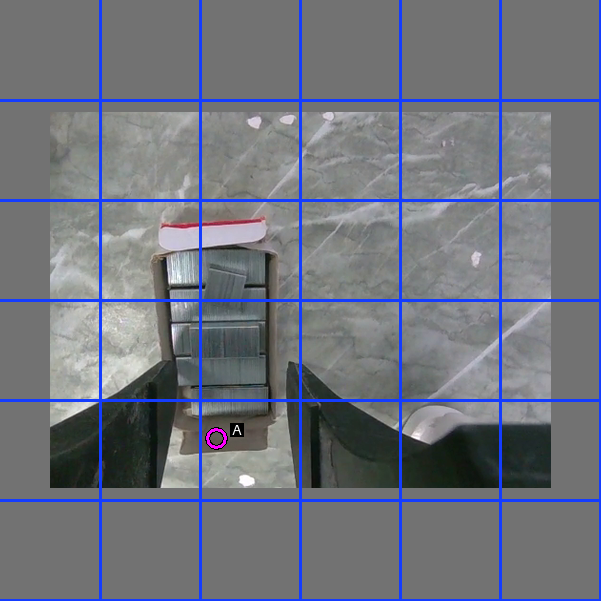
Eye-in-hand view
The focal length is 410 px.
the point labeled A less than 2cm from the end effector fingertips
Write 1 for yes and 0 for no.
0
